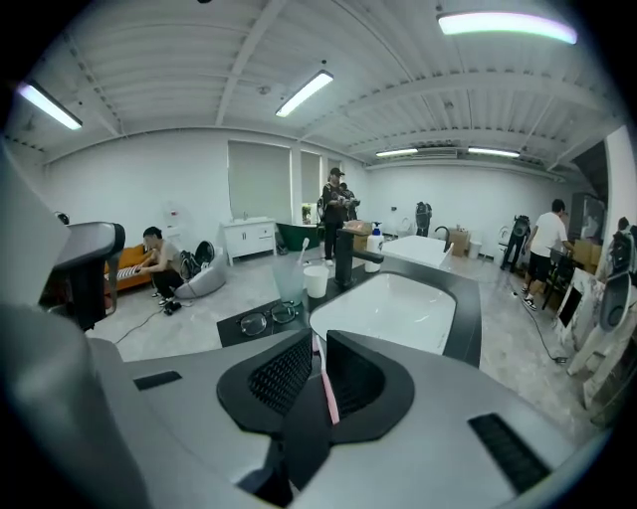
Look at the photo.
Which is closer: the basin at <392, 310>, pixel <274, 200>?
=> the basin at <392, 310>
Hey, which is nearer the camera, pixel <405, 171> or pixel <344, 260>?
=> pixel <344, 260>
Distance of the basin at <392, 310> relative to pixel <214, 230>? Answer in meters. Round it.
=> 3.3 metres
